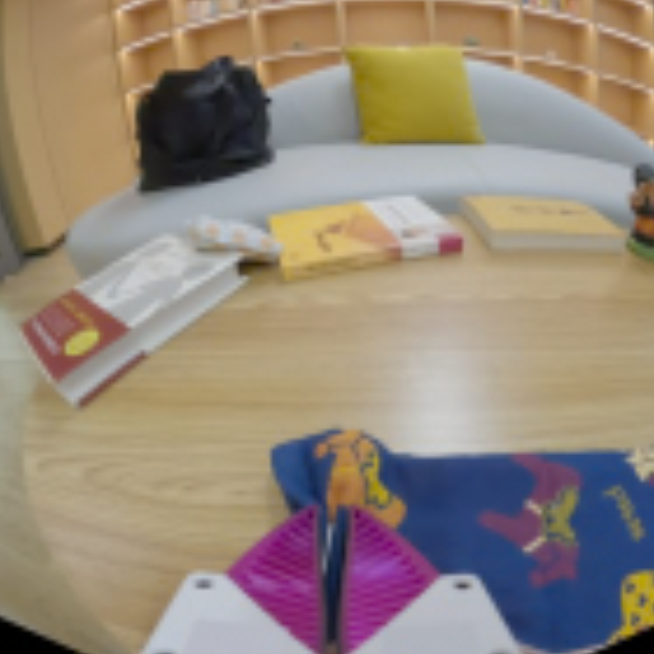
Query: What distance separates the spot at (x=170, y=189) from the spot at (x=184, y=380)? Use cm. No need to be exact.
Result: 85 cm.
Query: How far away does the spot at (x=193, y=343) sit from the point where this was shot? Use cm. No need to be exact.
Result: 34 cm.
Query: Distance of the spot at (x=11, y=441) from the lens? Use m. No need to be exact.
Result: 0.86 m.
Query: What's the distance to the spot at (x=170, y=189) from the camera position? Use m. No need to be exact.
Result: 0.98 m.
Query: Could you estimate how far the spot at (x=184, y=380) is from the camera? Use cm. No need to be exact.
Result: 30 cm.
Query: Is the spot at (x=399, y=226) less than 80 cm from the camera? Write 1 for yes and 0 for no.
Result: 1
